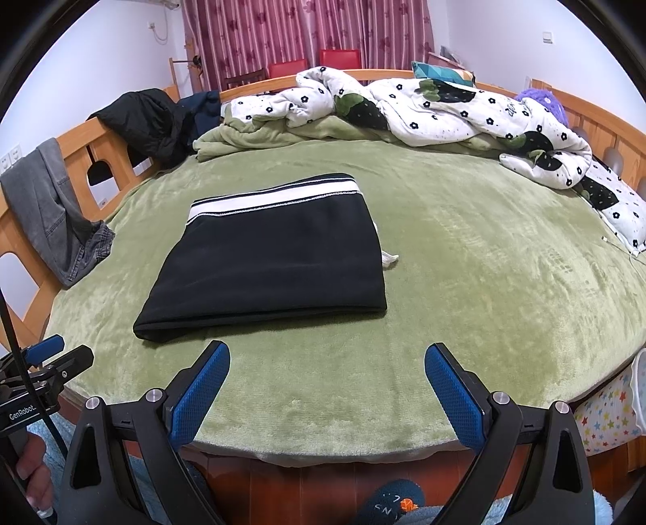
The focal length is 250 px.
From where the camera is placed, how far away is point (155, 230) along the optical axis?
50.5 centimetres

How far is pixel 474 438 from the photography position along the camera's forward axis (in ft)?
0.186

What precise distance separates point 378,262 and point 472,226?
228 mm

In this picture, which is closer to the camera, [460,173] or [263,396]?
[263,396]

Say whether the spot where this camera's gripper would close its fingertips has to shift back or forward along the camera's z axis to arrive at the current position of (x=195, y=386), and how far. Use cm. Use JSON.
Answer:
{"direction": "back", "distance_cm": 5.6}

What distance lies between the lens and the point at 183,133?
2.770ft

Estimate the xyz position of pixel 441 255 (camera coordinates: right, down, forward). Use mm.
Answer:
(170, -31, 347)

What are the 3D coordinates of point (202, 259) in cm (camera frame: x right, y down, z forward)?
(-18.2, -2.3, 32.9)

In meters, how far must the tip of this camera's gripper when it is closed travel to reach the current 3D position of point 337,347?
0.139

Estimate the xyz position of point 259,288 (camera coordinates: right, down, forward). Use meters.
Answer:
(-0.078, 0.015, 0.279)

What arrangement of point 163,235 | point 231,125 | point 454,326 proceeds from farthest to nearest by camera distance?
point 231,125 → point 163,235 → point 454,326

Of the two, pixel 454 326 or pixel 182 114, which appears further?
pixel 182 114

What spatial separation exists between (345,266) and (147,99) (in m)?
1.099

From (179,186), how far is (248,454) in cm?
80.7

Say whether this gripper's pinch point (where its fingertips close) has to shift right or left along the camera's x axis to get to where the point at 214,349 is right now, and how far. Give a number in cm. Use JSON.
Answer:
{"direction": "left", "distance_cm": 4.9}

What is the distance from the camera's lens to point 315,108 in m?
0.705

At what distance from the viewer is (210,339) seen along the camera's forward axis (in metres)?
0.279

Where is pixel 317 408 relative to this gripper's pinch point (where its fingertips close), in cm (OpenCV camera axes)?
(-1.1, 9.2, 9.0)

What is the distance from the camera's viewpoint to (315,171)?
593mm

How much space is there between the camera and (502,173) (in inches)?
21.91

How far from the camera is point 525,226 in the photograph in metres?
0.375

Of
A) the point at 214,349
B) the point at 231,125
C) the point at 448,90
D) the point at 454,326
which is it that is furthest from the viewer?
the point at 231,125

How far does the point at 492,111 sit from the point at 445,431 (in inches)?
34.65

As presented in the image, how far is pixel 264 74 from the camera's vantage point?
5.637ft

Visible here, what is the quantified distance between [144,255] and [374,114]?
0.777 meters

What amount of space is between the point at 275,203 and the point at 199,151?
726 millimetres

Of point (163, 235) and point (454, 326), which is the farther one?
point (163, 235)
